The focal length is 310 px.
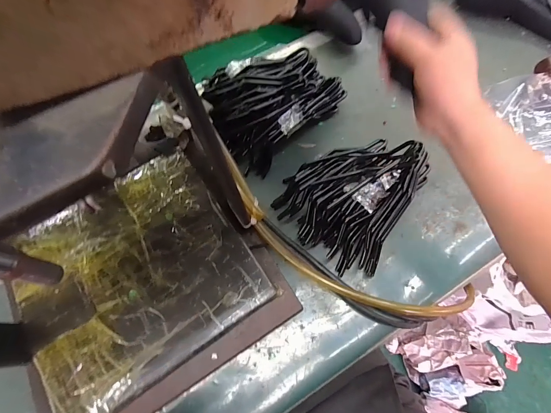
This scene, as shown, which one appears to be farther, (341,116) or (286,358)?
(341,116)

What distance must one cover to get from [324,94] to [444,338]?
0.892 meters

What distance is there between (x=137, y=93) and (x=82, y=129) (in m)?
0.022

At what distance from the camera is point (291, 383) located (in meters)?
0.397

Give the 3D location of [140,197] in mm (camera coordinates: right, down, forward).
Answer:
(-206, -14, 483)

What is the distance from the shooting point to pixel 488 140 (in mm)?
296

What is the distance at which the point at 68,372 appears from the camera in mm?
397

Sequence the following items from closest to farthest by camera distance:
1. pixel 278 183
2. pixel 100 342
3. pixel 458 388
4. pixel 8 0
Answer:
pixel 8 0 < pixel 100 342 < pixel 278 183 < pixel 458 388

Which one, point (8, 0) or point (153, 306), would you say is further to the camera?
point (153, 306)

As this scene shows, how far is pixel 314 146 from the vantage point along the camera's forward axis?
1.724 ft

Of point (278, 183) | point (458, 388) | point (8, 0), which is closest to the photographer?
point (8, 0)

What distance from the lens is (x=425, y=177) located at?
0.477m

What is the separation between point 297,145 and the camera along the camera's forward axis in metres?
0.527

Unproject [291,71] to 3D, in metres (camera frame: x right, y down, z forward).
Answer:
(0.025, -0.208, 0.472)

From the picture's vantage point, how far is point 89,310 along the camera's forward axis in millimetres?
420

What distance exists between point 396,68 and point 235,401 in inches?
17.99

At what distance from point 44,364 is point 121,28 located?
46.4 centimetres

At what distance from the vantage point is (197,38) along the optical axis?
4.51 inches

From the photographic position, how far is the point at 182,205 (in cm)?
47.4

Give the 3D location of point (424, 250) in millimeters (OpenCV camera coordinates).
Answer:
(222, 65, 448)

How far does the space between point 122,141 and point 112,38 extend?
0.032 meters

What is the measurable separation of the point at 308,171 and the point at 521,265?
28.3 cm

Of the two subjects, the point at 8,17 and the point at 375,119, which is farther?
the point at 375,119
